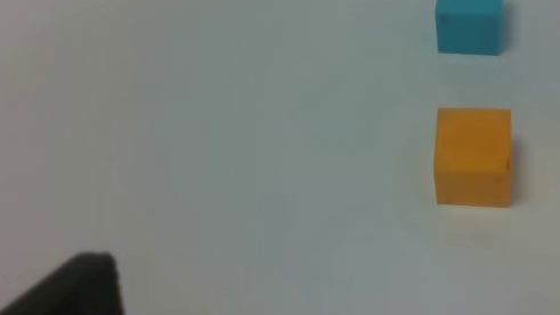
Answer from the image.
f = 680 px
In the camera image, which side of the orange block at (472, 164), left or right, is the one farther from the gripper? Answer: Right.
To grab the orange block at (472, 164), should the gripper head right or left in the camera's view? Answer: Right.
